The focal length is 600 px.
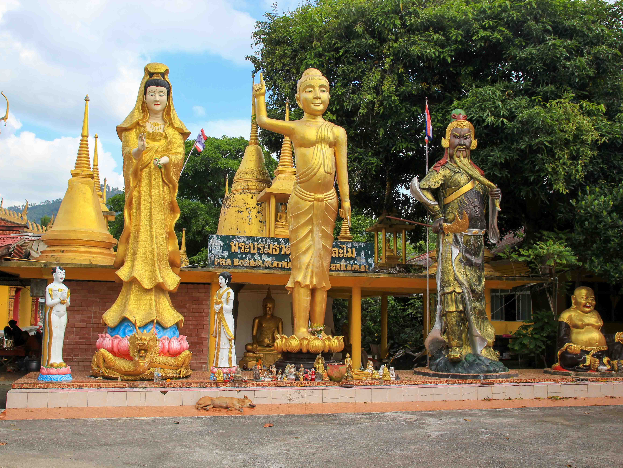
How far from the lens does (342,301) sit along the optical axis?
22975mm

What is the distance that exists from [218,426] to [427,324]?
7.54m

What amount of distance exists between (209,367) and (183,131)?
4.51 metres

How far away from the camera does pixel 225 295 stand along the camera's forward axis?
9.05m

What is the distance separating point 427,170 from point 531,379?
393 cm

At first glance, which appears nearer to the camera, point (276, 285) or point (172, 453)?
point (172, 453)

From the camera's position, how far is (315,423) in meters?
7.22

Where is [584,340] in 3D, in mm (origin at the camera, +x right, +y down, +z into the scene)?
(4850, 1884, 10735)

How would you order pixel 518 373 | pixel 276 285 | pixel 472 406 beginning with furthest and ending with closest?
pixel 276 285
pixel 518 373
pixel 472 406

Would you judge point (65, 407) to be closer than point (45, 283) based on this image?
Yes

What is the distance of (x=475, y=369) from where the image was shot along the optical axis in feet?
32.7

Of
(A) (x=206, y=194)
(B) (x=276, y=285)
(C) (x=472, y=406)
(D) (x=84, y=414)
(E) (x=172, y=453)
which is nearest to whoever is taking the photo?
(E) (x=172, y=453)

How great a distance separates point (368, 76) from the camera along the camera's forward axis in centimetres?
1343

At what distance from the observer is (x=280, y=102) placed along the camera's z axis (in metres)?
15.4

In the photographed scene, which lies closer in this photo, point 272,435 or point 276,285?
point 272,435

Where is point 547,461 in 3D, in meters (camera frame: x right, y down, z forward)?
(2.16, 2.08, 5.52)

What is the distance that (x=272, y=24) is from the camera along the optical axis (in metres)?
15.3

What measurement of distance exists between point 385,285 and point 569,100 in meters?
5.29

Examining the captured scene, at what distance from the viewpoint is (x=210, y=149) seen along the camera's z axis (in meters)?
26.0

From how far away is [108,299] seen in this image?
11.4 meters

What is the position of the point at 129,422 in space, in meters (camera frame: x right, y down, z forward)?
(-2.15, 2.24, 7.09)

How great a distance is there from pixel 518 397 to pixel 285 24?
10.5m

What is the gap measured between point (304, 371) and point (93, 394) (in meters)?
3.14
